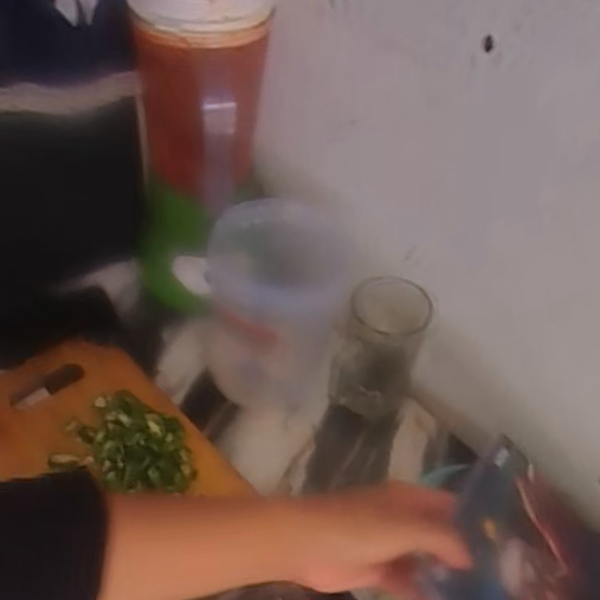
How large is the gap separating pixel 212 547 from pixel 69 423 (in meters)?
0.288

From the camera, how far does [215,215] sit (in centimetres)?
63.1

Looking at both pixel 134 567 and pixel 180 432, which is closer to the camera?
pixel 134 567

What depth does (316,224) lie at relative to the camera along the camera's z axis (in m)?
0.661

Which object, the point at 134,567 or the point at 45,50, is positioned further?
the point at 45,50

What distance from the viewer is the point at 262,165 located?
74.7cm

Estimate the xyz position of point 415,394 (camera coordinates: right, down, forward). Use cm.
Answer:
(11.2, 9.5, 67.1)

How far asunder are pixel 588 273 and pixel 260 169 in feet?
1.124

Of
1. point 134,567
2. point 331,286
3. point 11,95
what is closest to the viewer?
point 134,567

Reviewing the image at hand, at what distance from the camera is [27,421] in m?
0.619

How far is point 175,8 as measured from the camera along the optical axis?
22.21 inches

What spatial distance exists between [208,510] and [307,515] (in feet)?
0.192

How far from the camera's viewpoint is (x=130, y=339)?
0.739 metres

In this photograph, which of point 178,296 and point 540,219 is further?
point 178,296

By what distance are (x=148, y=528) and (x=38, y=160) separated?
473 mm

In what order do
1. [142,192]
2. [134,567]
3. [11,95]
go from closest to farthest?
[134,567] < [11,95] < [142,192]

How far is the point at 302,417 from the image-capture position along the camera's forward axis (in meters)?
0.666

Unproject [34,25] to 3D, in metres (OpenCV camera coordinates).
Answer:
(-0.244, -0.247, 0.648)

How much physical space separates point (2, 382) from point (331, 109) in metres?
0.414

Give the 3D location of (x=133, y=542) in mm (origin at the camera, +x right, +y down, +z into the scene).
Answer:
(-91, 132, 354)

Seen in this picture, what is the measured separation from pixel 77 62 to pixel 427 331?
431 mm

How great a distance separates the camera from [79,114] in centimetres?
67.4

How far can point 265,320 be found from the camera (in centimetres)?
59.4
